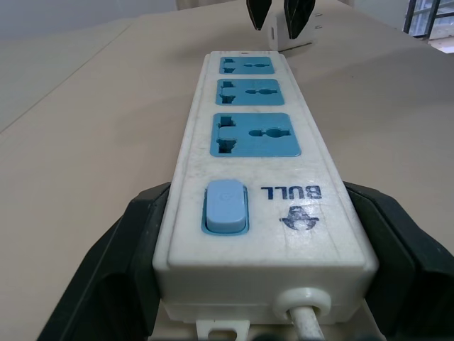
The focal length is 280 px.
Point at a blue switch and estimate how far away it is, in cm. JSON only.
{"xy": [225, 211], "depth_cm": 7.2}
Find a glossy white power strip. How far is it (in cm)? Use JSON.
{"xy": [235, 280], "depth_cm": 6.8}
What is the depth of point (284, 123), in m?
0.114
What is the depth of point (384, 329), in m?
0.066
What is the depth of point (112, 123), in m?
0.202
